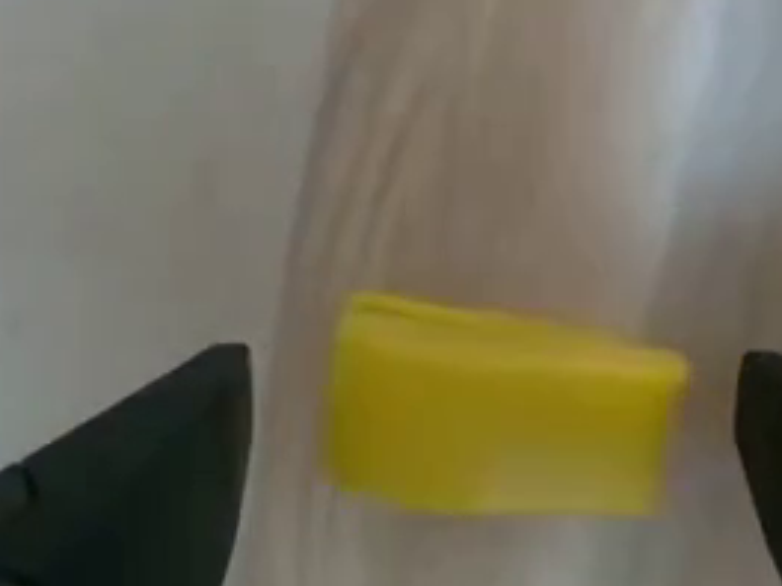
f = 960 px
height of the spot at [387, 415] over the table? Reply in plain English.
Its height is 2.1 centimeters.
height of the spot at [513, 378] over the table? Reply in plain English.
It's 2.0 centimeters up.
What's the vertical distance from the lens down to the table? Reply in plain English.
The camera is at 11.4 centimeters.
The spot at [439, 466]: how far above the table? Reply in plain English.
Its height is 2.2 centimeters.
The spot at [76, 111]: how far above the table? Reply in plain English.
Its height is 0.0 centimeters.
